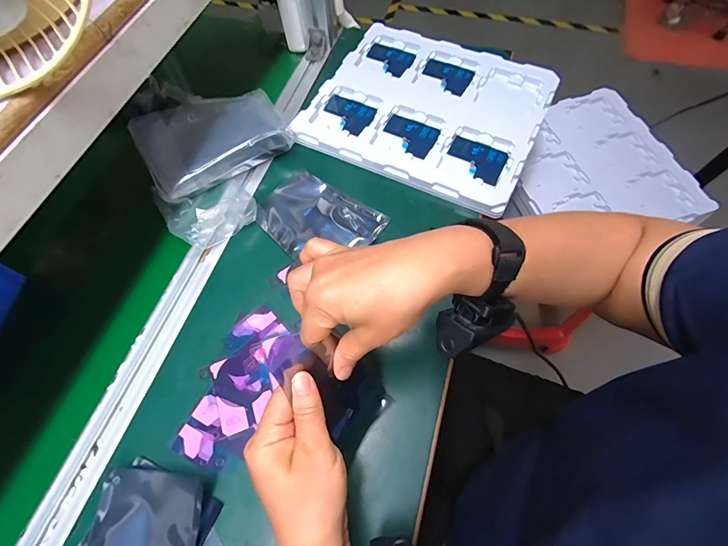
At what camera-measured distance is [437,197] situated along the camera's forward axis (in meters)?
0.47

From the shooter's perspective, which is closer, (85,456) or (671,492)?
(671,492)

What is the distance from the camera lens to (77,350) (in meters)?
0.53

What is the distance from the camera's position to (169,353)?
0.40 m

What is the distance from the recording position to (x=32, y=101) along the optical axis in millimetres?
250

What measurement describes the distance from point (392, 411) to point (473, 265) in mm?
198

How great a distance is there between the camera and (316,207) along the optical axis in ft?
1.52

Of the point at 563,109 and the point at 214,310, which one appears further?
the point at 563,109

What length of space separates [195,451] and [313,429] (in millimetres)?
177

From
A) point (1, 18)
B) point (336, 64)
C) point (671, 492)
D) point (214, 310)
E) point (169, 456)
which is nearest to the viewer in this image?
point (671, 492)

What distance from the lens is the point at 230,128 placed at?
48.5 centimetres

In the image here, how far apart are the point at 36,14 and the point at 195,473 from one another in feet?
1.25

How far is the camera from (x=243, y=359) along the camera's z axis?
0.38m

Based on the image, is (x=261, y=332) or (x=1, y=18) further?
(x=261, y=332)

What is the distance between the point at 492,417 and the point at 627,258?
253mm

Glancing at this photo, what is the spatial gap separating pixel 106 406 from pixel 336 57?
1.916 feet

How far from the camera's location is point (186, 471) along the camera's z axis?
0.33 m

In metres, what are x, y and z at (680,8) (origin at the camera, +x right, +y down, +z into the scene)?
(1.464, -1.223, 1.663)

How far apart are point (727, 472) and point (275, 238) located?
421mm

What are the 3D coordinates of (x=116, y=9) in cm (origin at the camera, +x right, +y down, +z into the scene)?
(-20.0, -21.3, 29.1)

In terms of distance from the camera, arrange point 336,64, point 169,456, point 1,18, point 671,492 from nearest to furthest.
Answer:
point 671,492 → point 1,18 → point 169,456 → point 336,64

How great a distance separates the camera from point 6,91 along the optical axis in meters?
0.24

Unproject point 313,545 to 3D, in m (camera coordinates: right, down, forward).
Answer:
(-0.030, 0.162, 0.214)
